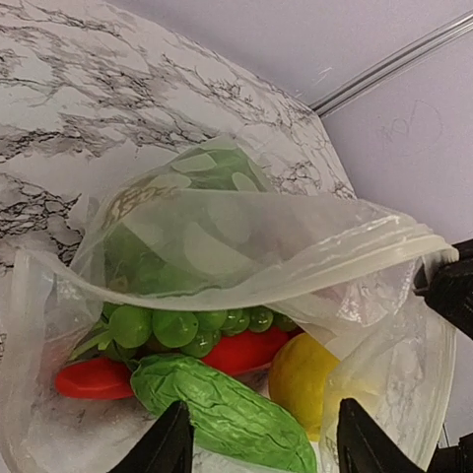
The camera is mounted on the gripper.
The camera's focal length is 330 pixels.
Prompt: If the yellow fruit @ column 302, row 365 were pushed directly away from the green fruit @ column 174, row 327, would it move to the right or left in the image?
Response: right

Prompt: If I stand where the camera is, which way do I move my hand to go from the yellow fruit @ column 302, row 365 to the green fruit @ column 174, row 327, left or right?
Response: left

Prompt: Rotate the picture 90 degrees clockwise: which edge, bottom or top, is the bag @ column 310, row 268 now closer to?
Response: bottom

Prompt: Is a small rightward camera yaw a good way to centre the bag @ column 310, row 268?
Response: yes

